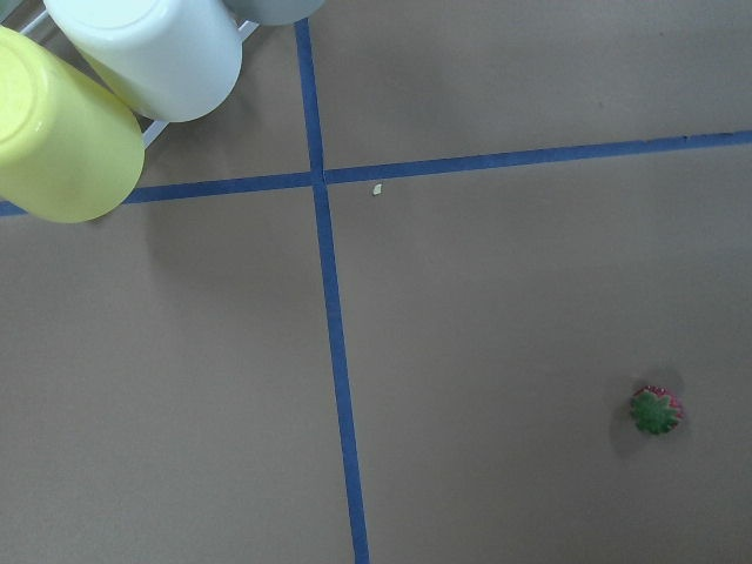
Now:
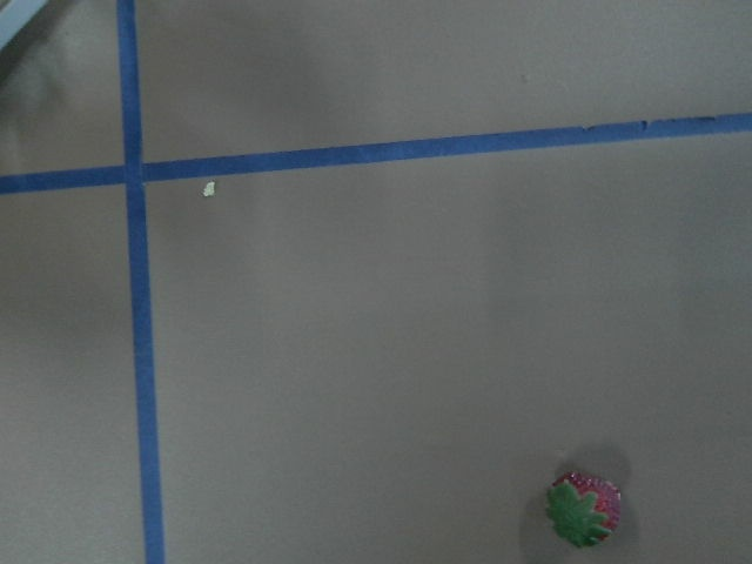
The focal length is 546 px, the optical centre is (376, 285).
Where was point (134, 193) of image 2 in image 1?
[320, 192]
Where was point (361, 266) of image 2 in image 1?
[491, 244]
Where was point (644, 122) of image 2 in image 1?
[685, 137]
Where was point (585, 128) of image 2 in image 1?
[644, 141]
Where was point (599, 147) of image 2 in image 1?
[655, 154]
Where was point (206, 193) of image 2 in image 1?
[375, 192]
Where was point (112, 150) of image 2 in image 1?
[300, 160]
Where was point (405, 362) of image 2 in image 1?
[526, 313]
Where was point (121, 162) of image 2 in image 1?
[308, 169]
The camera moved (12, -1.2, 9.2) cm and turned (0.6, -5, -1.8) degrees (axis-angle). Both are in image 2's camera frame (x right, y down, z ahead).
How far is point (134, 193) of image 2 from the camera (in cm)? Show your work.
Match in image 1: (320, 192)
Lens distortion: small
With the camera's turn undone = (320, 192) rotated by (-0.6, 5, 1.8) degrees = (371, 197)
Disparity in x = 371 - 134 = 237 px
Pixels from centre = 371 - 376 = -5 px
Depth = (focal length · move right - pixels from centre · move ahead) / disparity = (546 · 12 - (-5) · 9.2) / 237 = (6552 - (-46)) / 237 = 6598 / 237 = 27.8 cm
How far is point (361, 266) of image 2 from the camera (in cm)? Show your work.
Match in image 1: (491, 244)
Lens distortion: small
With the camera's turn undone = (491, 244) rotated by (-0.6, 5, 1.8) degrees = (543, 253)
Disparity in x = 543 - 361 = 182 px
Pixels from centre = 543 - 376 = 167 px
Depth = (focal length · move right - pixels from centre · move ahead) / disparity = (546 · 12 - 167 · 9.2) / 182 = (6552 - 1536.4) / 182 = 5015.6 / 182 = 27.6 cm
